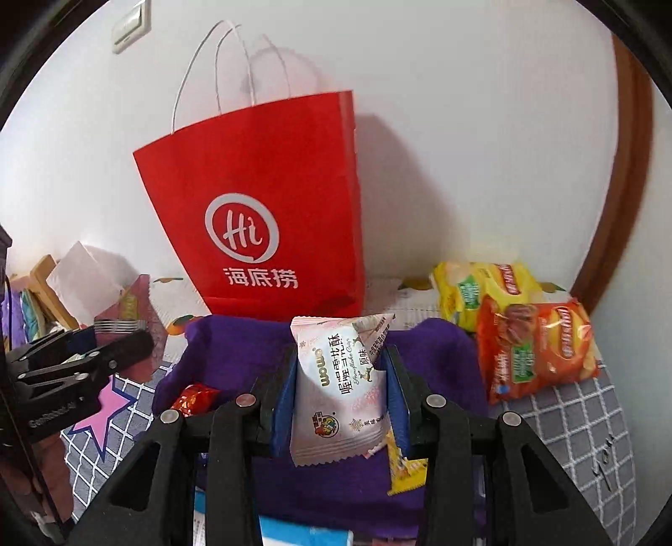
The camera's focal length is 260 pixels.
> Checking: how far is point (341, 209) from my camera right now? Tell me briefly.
It's about 21.8 cm away.
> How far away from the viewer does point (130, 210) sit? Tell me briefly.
It's about 35.6 cm away.
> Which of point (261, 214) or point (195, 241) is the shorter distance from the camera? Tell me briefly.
Point (261, 214) is nearer.
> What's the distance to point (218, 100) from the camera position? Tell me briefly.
24.4 cm, roughly.
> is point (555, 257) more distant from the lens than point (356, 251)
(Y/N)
Y
